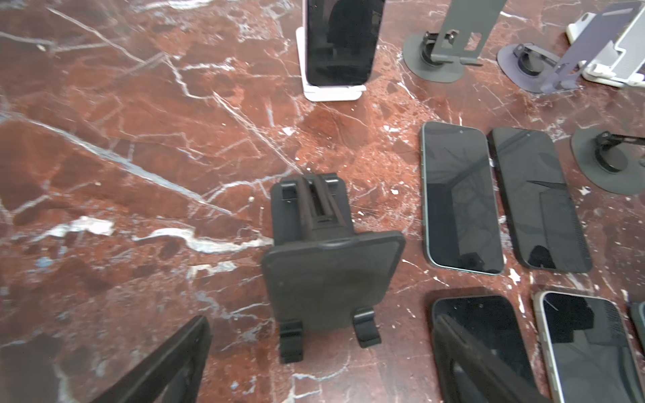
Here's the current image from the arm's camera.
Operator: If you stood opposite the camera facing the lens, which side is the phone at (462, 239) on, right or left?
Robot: left
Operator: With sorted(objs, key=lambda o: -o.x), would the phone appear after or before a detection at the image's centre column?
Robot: before
